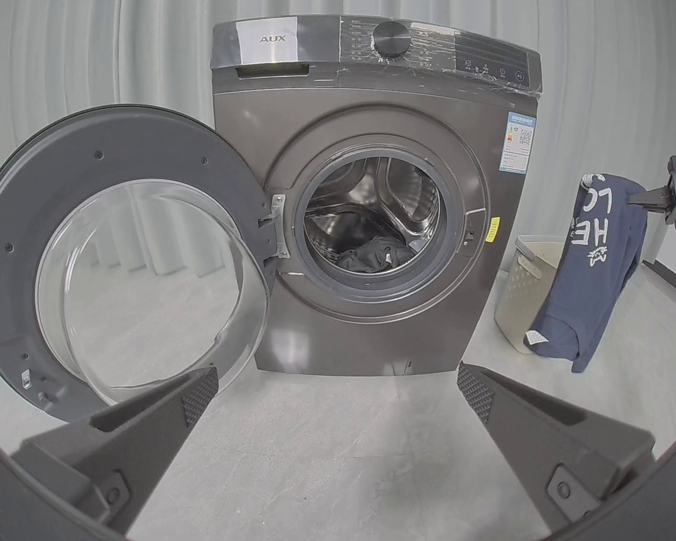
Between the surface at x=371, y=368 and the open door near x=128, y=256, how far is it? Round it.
118 cm
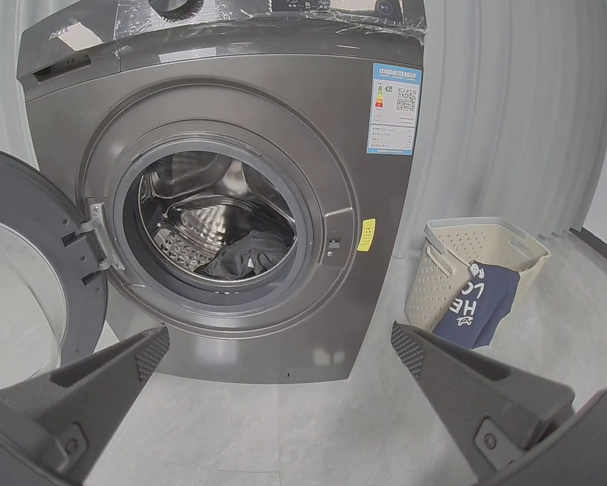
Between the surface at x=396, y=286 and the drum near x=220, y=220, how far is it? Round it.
73 cm
